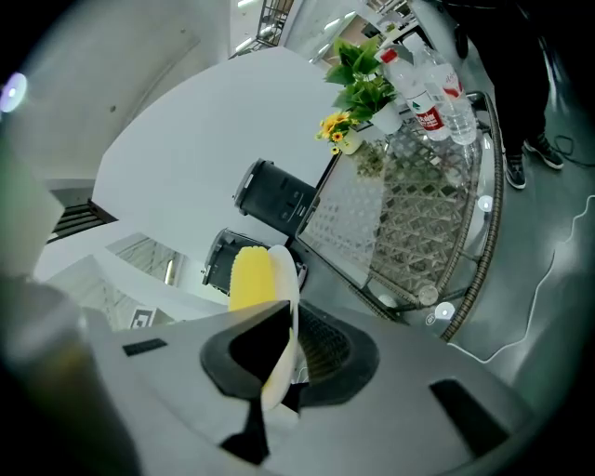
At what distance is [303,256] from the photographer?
5.920ft

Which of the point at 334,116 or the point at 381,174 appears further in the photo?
the point at 334,116

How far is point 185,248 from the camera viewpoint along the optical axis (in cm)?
173.2

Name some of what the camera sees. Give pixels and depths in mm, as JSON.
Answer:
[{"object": "corn", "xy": [252, 277], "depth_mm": 137}]

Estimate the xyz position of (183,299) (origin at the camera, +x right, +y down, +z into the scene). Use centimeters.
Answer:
(-120.2, 68.1, 117.1)

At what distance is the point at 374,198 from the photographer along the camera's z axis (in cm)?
36.2

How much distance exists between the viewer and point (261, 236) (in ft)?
6.573

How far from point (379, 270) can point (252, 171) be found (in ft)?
4.040

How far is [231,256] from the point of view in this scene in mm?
1296

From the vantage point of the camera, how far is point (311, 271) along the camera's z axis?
1521 millimetres

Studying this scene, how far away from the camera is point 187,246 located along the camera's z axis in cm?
173.2

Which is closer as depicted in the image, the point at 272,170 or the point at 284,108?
the point at 272,170

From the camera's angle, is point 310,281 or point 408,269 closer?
point 408,269

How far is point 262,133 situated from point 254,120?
0.234m

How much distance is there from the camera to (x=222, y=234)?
138.5 centimetres

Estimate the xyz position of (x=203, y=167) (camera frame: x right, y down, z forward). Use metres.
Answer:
(-1.231, -0.884, 1.533)

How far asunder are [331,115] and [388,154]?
0.961 feet

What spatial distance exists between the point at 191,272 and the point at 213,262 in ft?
11.560
